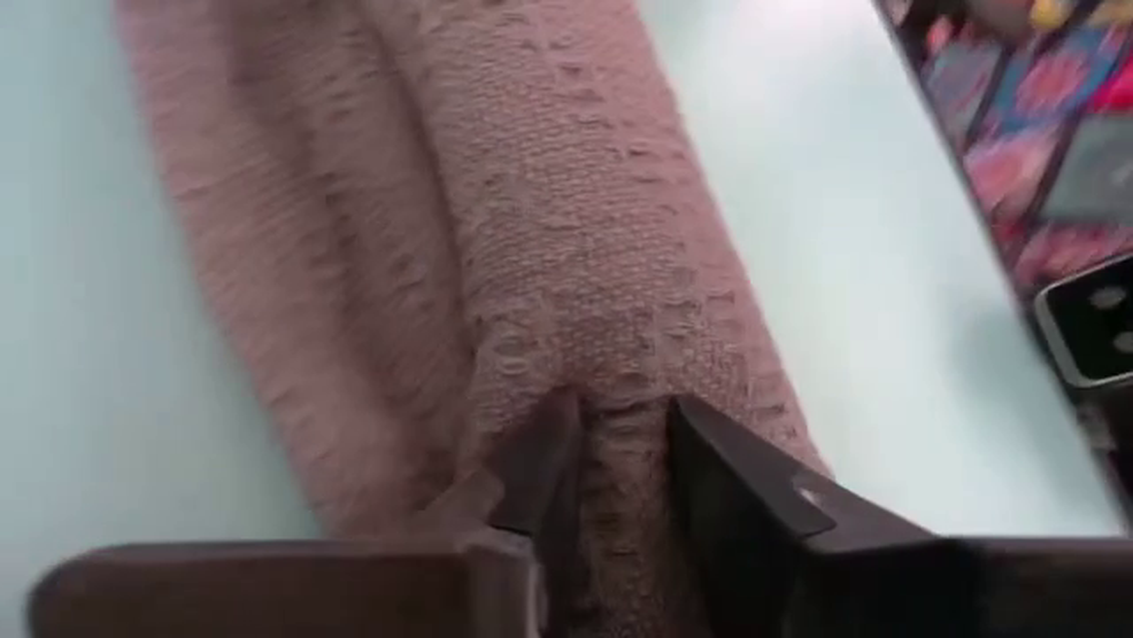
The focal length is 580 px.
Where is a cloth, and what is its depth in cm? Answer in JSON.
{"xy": [457, 236], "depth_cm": 11.9}
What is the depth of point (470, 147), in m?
0.121
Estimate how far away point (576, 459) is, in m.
0.087
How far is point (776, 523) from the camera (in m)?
0.062
